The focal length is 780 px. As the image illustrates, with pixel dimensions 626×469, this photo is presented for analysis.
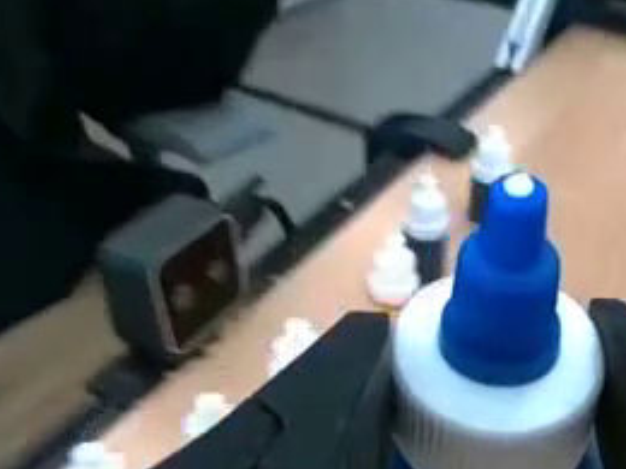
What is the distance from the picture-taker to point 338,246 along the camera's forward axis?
36.3cm

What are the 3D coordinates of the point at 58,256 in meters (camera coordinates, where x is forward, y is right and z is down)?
(0.638, -0.195, 0.016)

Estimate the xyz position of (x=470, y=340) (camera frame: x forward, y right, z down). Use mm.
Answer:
(90, 18, 12)

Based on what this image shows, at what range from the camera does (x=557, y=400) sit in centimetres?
9.0

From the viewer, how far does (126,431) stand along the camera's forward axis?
282 mm

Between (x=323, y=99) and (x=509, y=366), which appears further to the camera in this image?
(x=323, y=99)

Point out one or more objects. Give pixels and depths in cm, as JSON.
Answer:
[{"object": "blue-tipped bottle", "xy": [502, 349], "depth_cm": 8.8}]

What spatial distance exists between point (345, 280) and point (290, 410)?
0.888 ft

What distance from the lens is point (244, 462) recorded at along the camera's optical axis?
0.064 m

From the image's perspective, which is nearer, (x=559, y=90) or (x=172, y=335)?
(x=172, y=335)

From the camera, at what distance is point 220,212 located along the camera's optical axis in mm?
297

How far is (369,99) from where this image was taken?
228.1cm

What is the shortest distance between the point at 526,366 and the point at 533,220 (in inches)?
0.72

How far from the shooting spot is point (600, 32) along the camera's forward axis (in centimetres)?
57.6

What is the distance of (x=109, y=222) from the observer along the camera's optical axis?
682mm

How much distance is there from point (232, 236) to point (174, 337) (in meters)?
0.043

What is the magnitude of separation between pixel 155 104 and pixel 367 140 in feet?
1.182

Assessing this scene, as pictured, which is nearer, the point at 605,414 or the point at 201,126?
the point at 605,414
